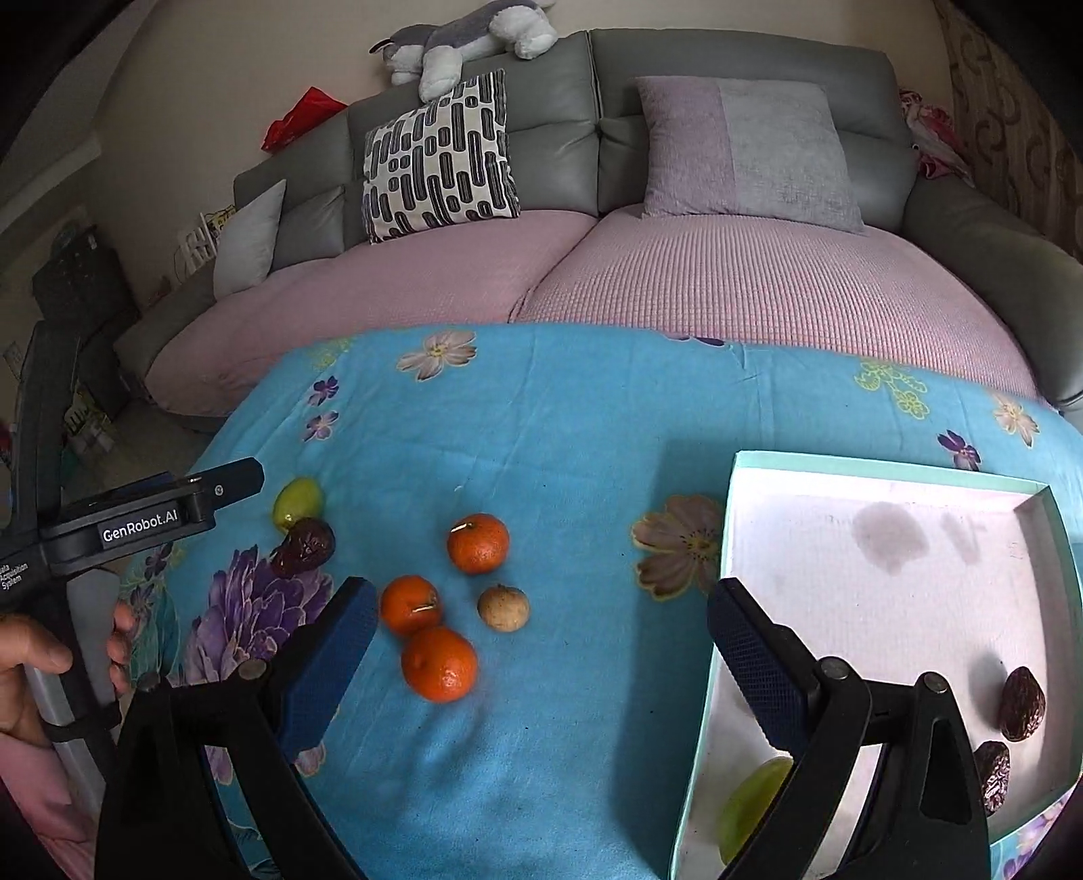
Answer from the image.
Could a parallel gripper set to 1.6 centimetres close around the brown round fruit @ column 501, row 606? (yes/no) no
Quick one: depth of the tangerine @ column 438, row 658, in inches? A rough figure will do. around 7 inches
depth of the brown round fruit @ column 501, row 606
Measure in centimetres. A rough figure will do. around 20 centimetres
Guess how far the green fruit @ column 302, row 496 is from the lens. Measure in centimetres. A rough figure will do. around 28 centimetres
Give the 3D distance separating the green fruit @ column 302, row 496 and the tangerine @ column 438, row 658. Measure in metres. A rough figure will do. around 0.18 metres
